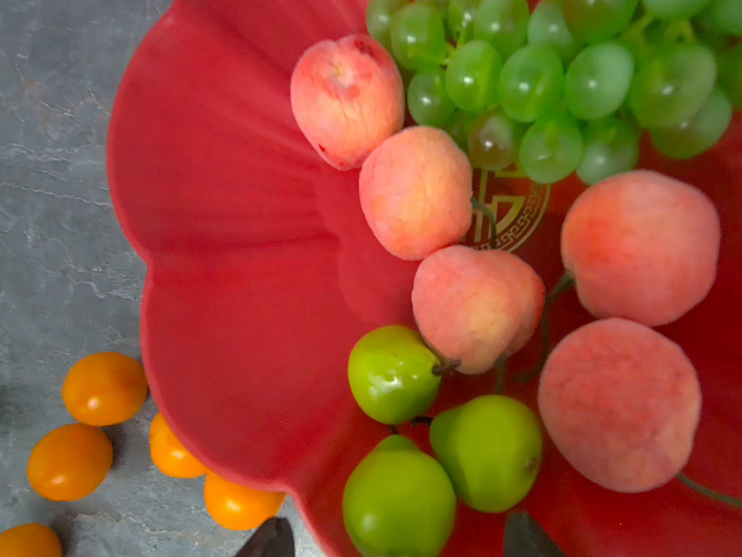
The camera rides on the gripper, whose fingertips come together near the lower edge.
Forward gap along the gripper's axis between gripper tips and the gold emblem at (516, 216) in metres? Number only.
0.084
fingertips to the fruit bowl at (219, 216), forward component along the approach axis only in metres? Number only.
0.086
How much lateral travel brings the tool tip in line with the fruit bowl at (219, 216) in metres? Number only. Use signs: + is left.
0.071
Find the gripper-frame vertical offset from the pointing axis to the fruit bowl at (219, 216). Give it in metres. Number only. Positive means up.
0.055
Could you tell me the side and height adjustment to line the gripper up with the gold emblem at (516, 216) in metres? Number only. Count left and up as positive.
[-0.044, 0.056]
